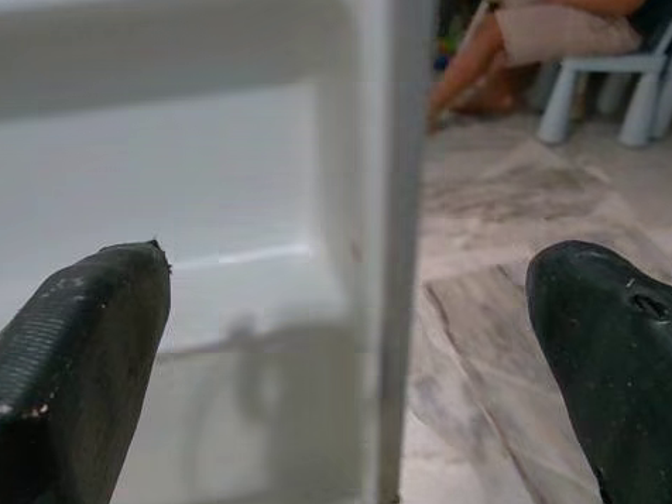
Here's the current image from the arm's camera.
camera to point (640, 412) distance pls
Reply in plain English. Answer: In this image, the depth of point (640, 412) is roughly 7.3 cm.
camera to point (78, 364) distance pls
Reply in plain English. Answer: In this image, the depth of point (78, 364) is roughly 6.5 cm.
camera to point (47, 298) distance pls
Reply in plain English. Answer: In this image, the depth of point (47, 298) is roughly 7.1 cm.
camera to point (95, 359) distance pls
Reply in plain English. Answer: In this image, the depth of point (95, 359) is roughly 6.9 cm.
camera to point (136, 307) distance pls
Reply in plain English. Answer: In this image, the depth of point (136, 307) is roughly 8.5 cm.
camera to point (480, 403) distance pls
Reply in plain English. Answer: In this image, the depth of point (480, 403) is roughly 103.6 cm.
